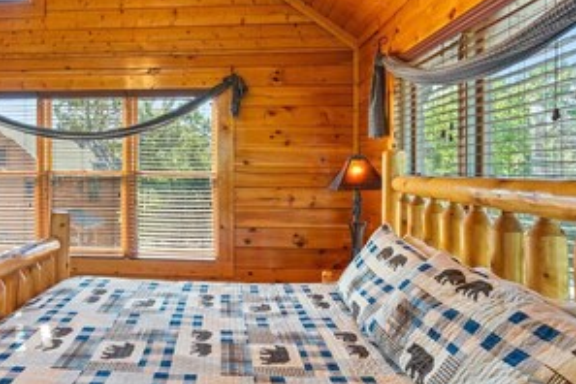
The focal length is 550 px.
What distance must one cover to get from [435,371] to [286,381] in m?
0.38

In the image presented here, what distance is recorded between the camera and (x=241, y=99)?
4288mm

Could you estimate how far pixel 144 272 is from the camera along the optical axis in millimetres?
4316

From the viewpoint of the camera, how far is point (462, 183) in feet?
7.37

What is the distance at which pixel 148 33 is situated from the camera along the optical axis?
4.21m

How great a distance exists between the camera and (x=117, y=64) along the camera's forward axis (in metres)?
4.20

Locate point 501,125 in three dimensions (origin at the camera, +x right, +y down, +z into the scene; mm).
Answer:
(852, -285, 2518)

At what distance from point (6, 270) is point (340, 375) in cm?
134

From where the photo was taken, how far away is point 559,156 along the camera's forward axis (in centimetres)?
208

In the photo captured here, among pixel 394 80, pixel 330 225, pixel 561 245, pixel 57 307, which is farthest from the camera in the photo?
pixel 330 225

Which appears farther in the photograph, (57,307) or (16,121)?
(16,121)

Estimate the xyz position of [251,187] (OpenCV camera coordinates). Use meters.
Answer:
(-0.31, -0.04, 4.37)

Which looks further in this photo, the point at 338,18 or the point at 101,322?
the point at 338,18

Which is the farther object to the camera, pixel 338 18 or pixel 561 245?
pixel 338 18

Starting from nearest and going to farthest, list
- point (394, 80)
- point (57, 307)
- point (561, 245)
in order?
point (561, 245) < point (57, 307) < point (394, 80)

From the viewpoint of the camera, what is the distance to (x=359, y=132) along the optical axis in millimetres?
4369

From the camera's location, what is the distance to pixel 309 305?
2.42m

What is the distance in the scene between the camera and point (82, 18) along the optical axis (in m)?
4.16

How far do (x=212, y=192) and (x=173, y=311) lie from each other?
7.33 feet

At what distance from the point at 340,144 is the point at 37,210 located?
2503 millimetres

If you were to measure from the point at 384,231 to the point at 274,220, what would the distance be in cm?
188

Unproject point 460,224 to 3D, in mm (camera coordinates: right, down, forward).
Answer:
(638, 118, 2334)

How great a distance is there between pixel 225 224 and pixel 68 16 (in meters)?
2.09
